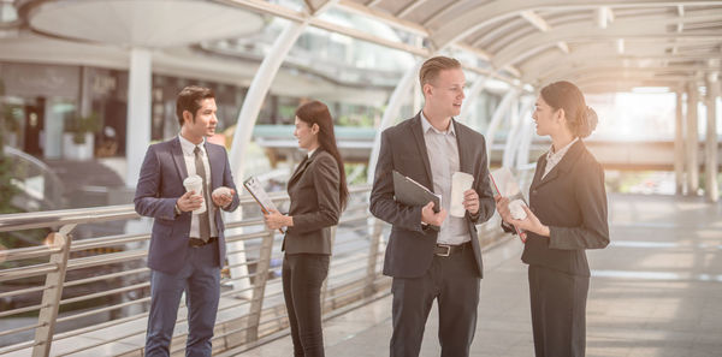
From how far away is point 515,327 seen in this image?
5.98 m

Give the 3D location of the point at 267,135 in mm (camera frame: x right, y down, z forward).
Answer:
(-4588, -2131, 37344)

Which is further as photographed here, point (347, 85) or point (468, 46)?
point (347, 85)

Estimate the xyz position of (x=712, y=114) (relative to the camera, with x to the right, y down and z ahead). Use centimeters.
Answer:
(1014, -184, 2188)

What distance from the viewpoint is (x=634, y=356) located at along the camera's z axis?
201 inches

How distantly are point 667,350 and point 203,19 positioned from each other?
22.8 metres

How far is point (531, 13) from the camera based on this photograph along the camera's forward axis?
10.6m

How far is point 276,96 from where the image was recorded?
49.0 meters

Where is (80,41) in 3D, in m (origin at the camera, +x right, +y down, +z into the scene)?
(-10.98, -5.36, 29.66)

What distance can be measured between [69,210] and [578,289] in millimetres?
2385

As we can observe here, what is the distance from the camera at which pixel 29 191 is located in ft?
69.8

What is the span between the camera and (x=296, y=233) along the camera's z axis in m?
3.77

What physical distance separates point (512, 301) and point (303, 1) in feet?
10.9

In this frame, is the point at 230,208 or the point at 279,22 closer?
the point at 230,208

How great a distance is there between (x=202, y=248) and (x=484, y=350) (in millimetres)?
2396

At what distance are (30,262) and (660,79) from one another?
54.8 feet

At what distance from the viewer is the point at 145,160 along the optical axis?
3.62 metres

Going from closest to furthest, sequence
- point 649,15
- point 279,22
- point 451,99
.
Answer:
point 451,99 → point 649,15 → point 279,22

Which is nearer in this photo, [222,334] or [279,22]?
[222,334]

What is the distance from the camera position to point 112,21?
81.7ft

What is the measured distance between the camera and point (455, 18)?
29.5 feet

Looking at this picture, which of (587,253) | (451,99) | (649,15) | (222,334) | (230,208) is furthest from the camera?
(649,15)

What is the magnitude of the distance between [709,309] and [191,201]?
17.0 ft
